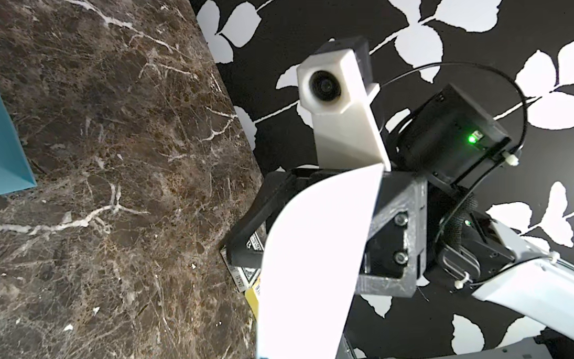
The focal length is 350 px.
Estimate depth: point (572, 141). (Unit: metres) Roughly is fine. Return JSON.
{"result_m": 0.66}
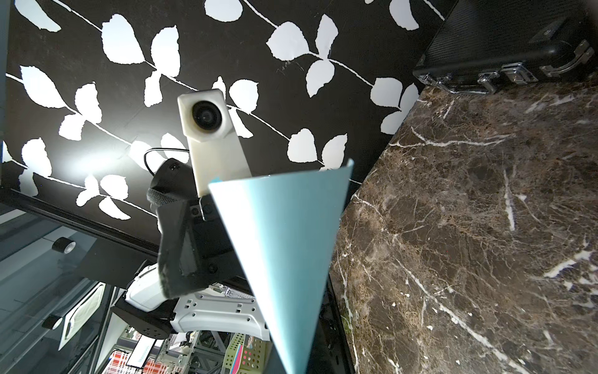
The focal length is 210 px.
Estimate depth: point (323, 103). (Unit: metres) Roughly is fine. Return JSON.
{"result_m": 0.58}
